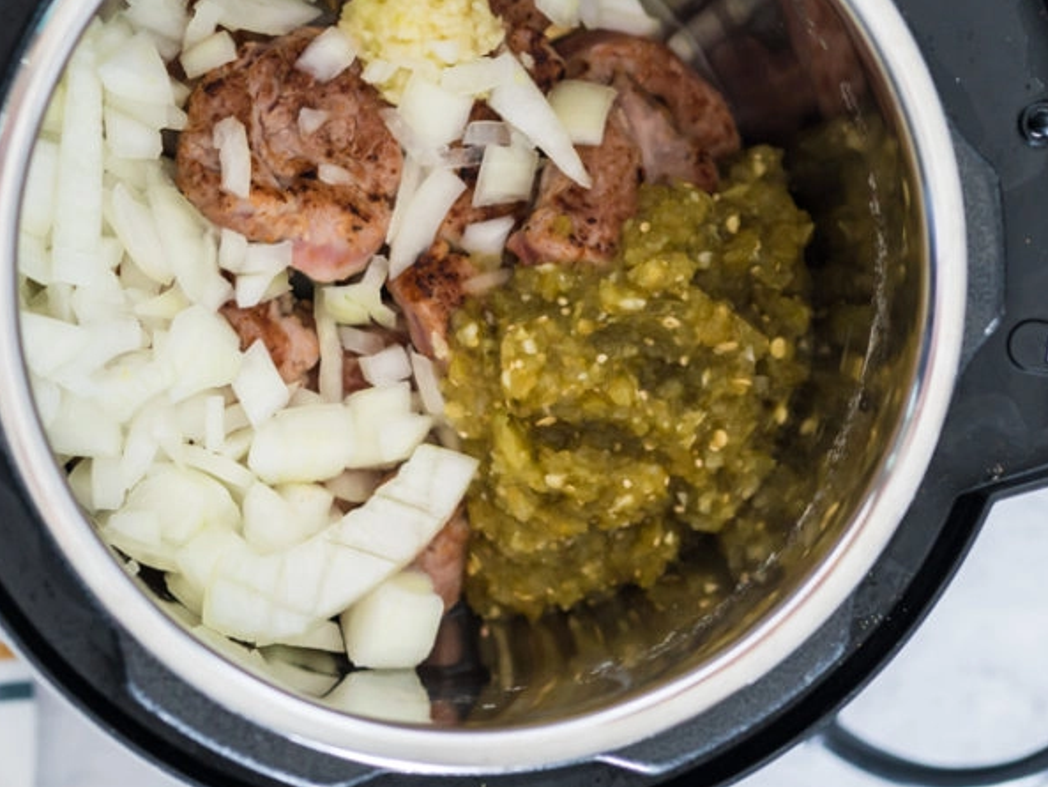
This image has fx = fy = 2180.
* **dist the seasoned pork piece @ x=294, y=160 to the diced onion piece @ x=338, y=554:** 4 inches.
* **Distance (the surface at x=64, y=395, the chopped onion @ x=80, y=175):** 2 inches.
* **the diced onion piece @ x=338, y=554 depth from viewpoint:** 22 inches.
